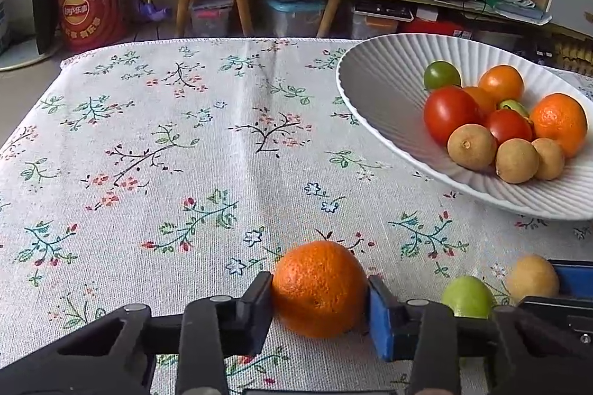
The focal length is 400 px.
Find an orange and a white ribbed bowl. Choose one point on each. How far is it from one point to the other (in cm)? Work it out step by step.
Orange: at (320, 283), depth ~ 13.1 cm
White ribbed bowl: at (379, 75), depth ~ 26.0 cm
Difference in the image plane ~ 11.8 cm
Depth difference = 26.0 - 13.1 = 12.9 cm
Distance = sqrt(difference in the image plane**2 + depth difference**2) = sqrt(11.8**2 + 12.9**2) = 17.5 cm
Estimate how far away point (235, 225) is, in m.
0.190
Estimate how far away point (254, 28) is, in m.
1.154
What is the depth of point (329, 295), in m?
0.129
